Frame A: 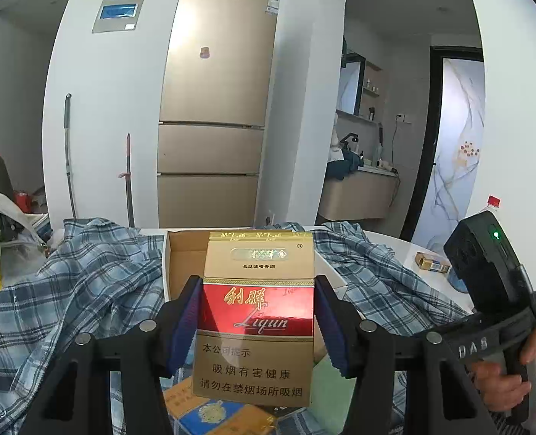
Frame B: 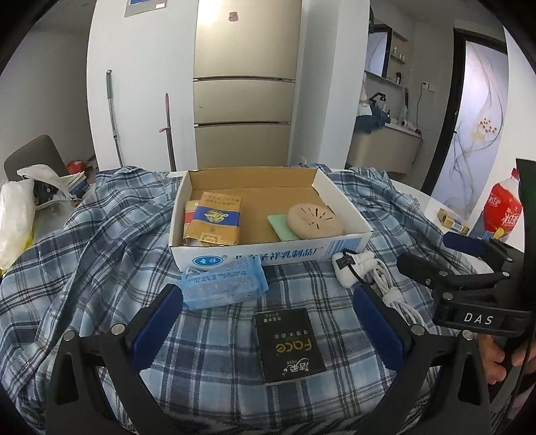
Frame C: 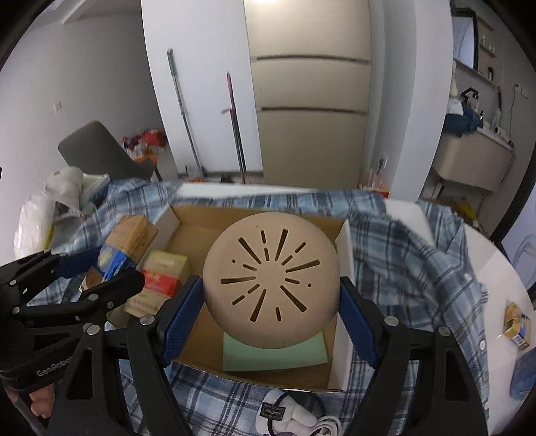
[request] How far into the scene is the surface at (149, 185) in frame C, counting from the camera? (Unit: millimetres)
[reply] About 349 mm
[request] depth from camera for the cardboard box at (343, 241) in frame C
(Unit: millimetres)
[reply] About 217 mm
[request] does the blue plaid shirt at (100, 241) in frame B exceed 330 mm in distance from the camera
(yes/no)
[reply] No
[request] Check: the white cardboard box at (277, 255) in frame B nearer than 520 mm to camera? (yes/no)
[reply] Yes
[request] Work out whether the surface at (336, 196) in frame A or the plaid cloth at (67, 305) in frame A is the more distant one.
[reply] The surface at (336, 196) in frame A
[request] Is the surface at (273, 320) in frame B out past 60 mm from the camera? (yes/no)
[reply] Yes
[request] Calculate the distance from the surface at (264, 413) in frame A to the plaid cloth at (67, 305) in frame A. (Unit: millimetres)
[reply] About 229 mm
